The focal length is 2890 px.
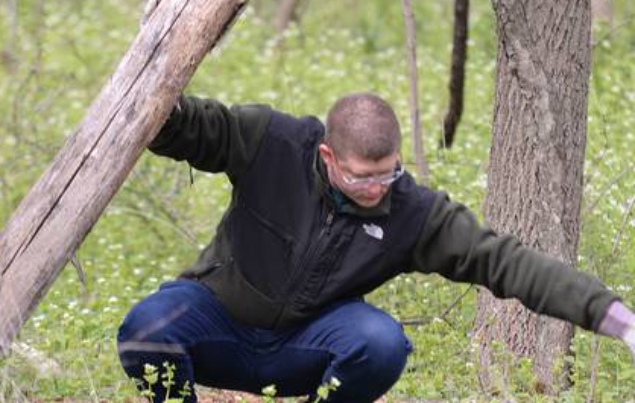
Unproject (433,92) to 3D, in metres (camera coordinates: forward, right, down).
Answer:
(22.52, 0.91, -0.85)

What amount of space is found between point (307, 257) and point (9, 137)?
12126 mm

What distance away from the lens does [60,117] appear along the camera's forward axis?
75.7ft

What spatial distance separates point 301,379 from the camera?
1112 centimetres

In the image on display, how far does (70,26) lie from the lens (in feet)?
94.0

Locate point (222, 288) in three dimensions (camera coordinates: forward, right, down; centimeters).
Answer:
(1107, -36, 33)

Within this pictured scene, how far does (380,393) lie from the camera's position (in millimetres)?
10828

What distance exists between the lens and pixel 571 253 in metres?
12.0

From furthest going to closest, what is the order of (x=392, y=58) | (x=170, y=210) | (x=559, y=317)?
1. (x=392, y=58)
2. (x=170, y=210)
3. (x=559, y=317)

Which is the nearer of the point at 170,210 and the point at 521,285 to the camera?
the point at 521,285

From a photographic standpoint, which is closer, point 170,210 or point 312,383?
point 312,383

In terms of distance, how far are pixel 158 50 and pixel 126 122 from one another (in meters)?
0.30

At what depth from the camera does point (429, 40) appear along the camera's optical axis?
85.4 feet

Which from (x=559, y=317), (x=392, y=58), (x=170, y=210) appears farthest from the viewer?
(x=392, y=58)

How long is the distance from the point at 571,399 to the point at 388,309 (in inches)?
155

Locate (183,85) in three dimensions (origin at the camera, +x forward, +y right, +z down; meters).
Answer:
(10.56, -0.49, -0.42)

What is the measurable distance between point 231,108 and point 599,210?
5.08 meters

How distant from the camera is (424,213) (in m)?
10.6

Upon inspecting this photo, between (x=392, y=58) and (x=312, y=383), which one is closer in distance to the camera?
(x=312, y=383)

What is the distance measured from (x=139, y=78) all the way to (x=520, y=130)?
7.16 ft

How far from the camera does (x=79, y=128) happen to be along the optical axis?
422 inches

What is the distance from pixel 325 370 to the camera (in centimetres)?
1085

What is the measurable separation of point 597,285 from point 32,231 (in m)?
2.12
